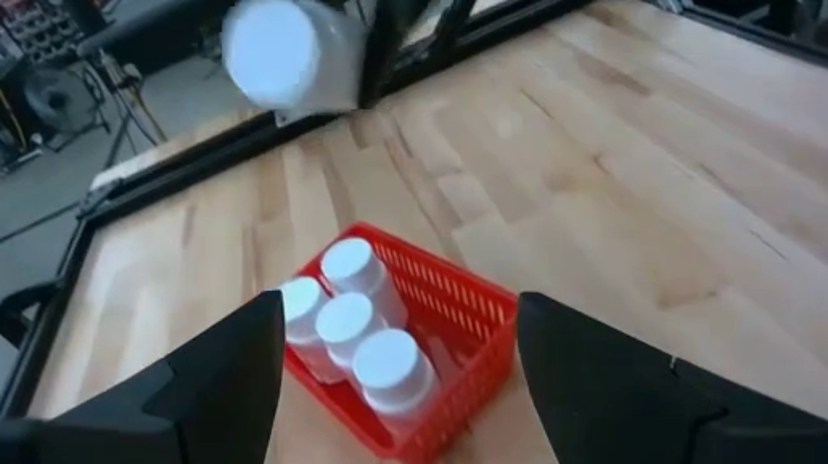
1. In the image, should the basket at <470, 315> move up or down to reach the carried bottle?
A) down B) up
B)
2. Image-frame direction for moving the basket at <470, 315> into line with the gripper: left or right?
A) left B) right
A)
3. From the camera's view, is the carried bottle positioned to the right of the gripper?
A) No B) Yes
A)
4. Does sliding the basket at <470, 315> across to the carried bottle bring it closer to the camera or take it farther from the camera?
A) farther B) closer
B)
